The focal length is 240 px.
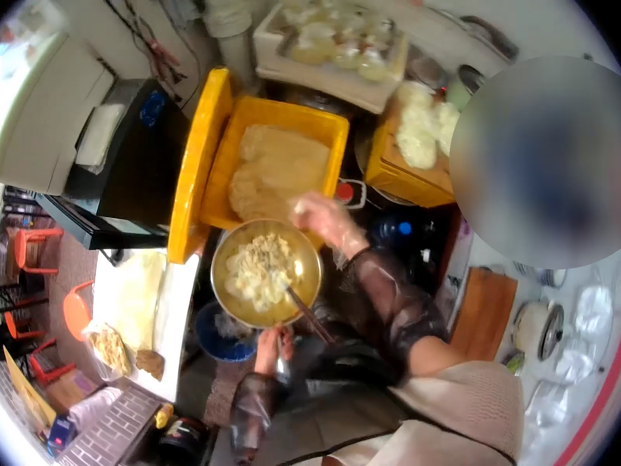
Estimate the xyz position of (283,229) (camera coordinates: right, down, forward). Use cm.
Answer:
(-6.6, -0.9, 57.3)

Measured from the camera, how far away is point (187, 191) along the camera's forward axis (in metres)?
0.425

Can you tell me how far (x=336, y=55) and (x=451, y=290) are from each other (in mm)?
750

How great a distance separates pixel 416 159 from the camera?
61.3cm

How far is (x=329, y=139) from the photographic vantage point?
756mm

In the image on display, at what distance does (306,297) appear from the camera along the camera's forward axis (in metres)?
0.550

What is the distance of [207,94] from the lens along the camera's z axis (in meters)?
0.403

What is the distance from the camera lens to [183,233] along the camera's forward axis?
437 mm

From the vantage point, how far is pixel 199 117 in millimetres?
408

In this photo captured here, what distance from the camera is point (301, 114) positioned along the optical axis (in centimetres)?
70.0

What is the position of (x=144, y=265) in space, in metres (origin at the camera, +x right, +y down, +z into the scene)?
(-0.600, 0.115, 0.704)

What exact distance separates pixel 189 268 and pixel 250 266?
0.388 metres

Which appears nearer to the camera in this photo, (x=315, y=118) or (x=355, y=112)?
(x=315, y=118)

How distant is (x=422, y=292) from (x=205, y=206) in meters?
0.620

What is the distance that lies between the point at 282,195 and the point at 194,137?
389mm

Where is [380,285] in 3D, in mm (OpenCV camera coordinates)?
(124, 92, 401)

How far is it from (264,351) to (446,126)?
2.712 ft

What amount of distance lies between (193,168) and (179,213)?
0.310 ft

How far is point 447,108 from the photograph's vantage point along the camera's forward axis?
623 millimetres
